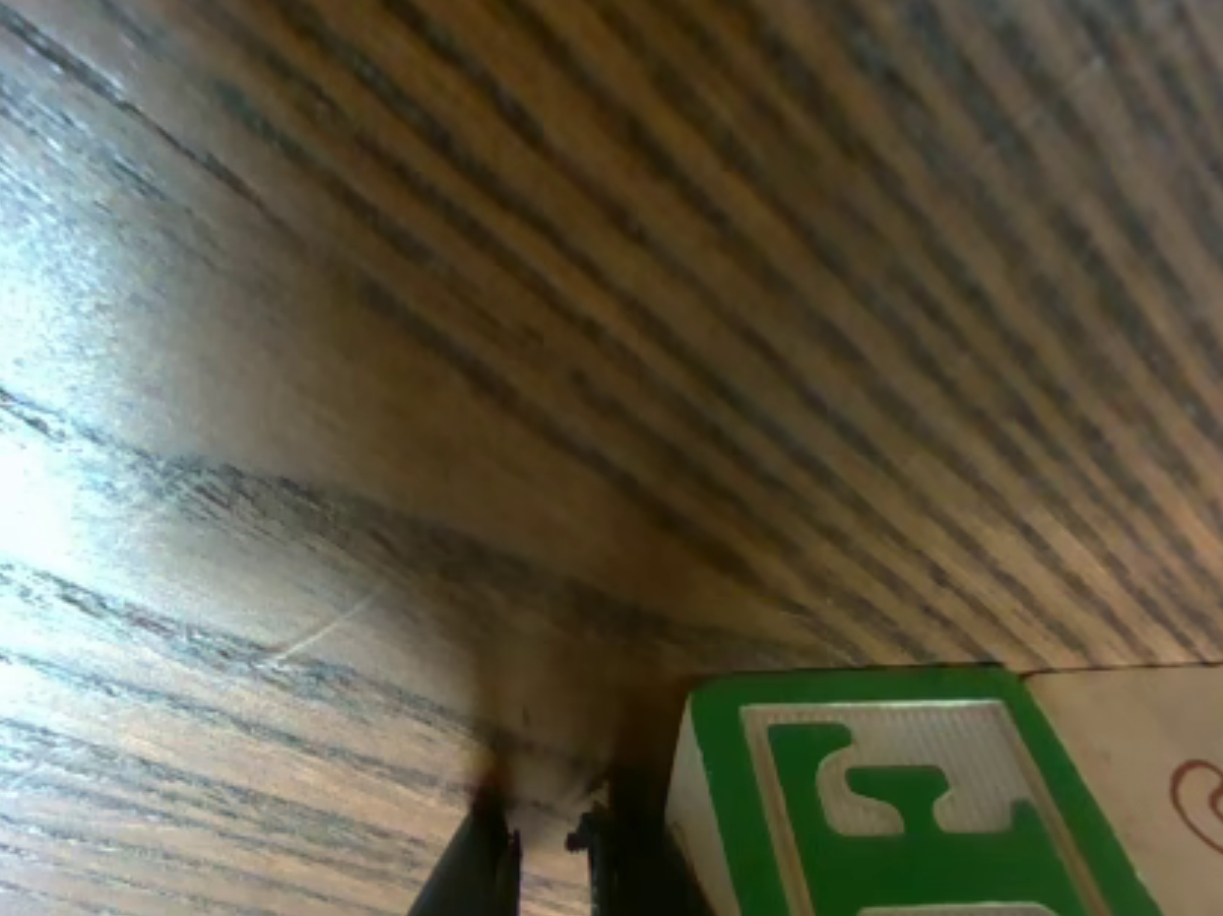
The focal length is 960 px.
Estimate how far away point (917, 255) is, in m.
0.058
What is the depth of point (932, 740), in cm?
7.8
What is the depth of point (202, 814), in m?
0.090
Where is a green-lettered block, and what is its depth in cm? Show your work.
Position in the image: (929, 896)
Opposite edges: (689, 855), (1124, 855)
Size in pixels = 1124 - 689 = 435 px
Real size ≈ 3.2 cm
Distance = focal length · real size / size in pixels = 960 · 3.2 / 435 = 7.1 cm
